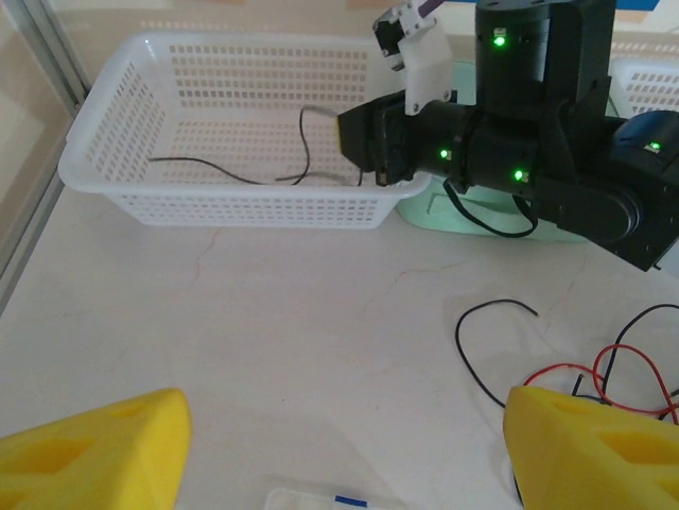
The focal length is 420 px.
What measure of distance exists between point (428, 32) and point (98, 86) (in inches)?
14.15

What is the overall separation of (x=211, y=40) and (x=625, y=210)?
1.609 feet

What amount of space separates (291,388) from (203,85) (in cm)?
40.7

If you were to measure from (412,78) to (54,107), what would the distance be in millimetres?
544

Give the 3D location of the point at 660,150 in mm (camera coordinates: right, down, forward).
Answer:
(170, -55, 220)

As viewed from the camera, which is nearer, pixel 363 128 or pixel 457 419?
pixel 363 128

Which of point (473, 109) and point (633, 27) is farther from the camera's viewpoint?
point (633, 27)

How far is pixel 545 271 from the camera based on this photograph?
0.465 m

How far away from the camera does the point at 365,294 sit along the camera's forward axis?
1.436ft

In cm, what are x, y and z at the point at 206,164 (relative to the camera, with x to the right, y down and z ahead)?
(-16.7, -11.3, 52.1)

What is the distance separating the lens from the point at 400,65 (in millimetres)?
310

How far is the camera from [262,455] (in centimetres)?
34.8

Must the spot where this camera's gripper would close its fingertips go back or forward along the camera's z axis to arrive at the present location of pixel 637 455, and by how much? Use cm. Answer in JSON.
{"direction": "back", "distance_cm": 2.3}

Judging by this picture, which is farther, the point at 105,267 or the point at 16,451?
the point at 105,267

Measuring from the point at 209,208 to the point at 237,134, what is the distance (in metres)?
0.179

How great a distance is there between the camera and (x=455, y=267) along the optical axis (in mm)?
462

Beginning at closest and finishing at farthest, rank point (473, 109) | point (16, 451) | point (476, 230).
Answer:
point (16, 451), point (473, 109), point (476, 230)

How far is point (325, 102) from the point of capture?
1.871 feet

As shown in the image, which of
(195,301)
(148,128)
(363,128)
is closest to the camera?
(363,128)

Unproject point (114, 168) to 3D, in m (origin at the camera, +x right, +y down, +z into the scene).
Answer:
(-0.240, -0.091, 0.440)

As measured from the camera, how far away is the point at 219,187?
0.371m

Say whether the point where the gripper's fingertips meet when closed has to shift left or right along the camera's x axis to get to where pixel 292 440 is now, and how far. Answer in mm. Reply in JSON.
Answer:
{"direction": "left", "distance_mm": 43}

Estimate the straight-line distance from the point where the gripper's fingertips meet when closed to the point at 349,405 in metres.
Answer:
0.298

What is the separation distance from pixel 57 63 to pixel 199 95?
0.211m

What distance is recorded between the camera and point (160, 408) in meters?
0.082

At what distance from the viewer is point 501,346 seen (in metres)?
0.412

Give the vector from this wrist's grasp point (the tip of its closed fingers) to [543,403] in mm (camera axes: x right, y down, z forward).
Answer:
(38, -6, -14)
